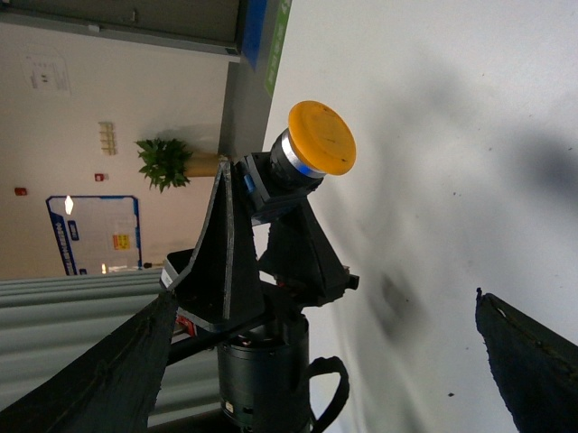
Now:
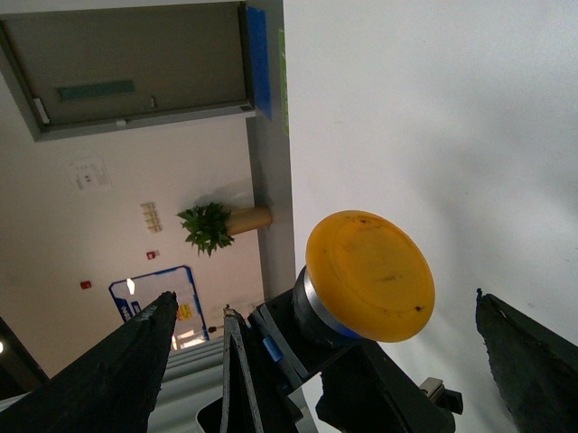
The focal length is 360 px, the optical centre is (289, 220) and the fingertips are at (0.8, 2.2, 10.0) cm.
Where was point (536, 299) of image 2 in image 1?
[421, 213]
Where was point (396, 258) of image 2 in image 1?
[338, 133]
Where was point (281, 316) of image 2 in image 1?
[259, 164]
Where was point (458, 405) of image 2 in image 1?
[355, 282]
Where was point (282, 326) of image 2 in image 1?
[259, 168]
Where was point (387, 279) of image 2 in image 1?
[330, 140]
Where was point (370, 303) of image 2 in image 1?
[318, 146]
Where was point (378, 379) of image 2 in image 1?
[308, 232]
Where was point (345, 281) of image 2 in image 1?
[308, 131]
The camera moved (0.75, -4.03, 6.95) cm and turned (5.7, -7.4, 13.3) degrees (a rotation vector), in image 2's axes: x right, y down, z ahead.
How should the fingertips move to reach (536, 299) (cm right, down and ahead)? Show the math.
In image 1: (421, 213)
Lens distortion: small
Corrected for the turn = (421, 213) rotated by (-5.7, 7.4, -13.3) degrees = (475, 212)
Disparity in y = 212 - 299 = -87 px
Pixels from centre = 212 - 220 = -8 px
Depth = (focal length * move down - pixels from centre * move ahead) / disparity = (360 * (-4.03) - (-8) * 6.95) / (-87) = (-1450.8 - (-55.6)) / (-87) = -1395.2 / (-87) = 16.0 cm
Right of the camera ~ 11.2 cm
Down from the camera ~ 3.6 cm
From the fingertips = (right, down, depth) - fingertips = (11.2, 3.6, 16.0) - (0.8, 2.2, 10.0) = (10.4, 1.4, 6.0) cm
Would closing now pinch that exact spot? no
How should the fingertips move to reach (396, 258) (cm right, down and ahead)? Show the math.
In image 1: (338, 133)
Lens distortion: small
Corrected for the turn = (338, 133) rotated by (-5.7, 7.4, -13.3) degrees = (367, 154)
Disparity in y = 154 - 258 = -104 px
Pixels from centre = 154 - 220 = -66 px
Depth = (focal length * move down - pixels from centre * move ahead) / disparity = (360 * (-4.03) - (-66) * 6.95) / (-104) = (-1450.8 - (-458.7)) / (-104) = -992.1 / (-104) = 9.5 cm
Right of the camera = (x - centre x) * depth / focal length = (396 - 289) * 9.5 / 360 = 2.8 cm
Down from the camera = (y - centre y) * depth / focal length = (258 - 220) * 9.5 / 360 = 1.0 cm
From the fingertips = (right, down, depth) - fingertips = (2.8, 1.0, 9.5) - (0.8, 2.2, 10.0) = (2.0, -1.2, -0.5) cm
Would closing now pinch that exact spot? maybe
